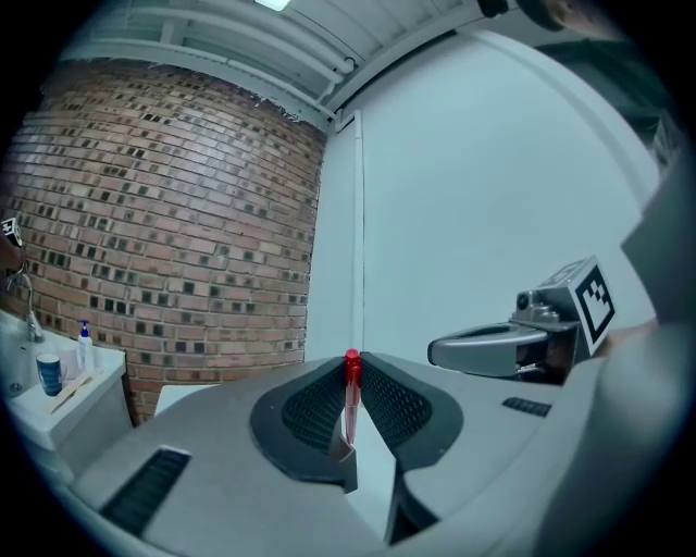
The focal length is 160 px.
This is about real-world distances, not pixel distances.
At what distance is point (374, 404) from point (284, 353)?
0.815 meters

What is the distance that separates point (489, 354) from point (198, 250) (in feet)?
2.873

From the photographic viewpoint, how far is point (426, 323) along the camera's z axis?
431mm

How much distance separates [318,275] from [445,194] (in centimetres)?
67.2

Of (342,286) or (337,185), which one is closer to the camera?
(342,286)

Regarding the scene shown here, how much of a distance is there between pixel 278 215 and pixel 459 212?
2.708ft

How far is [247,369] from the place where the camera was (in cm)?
62.1

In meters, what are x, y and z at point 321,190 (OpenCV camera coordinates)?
(-0.188, -0.583, 1.003)

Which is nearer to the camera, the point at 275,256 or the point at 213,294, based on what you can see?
the point at 213,294

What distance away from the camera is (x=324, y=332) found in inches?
28.97

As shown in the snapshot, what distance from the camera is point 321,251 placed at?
871 millimetres

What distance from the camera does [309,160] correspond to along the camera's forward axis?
0.986 meters

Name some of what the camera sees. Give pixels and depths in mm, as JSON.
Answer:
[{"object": "thin red pen", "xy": [350, 395], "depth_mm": 103}]

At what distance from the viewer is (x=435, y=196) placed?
18.20 inches

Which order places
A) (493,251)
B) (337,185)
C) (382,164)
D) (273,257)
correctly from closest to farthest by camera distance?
(493,251)
(382,164)
(273,257)
(337,185)

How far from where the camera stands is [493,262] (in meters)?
0.331

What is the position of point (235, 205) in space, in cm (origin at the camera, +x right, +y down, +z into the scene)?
(-54.7, -35.3, 65.4)

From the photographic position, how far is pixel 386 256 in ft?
1.859
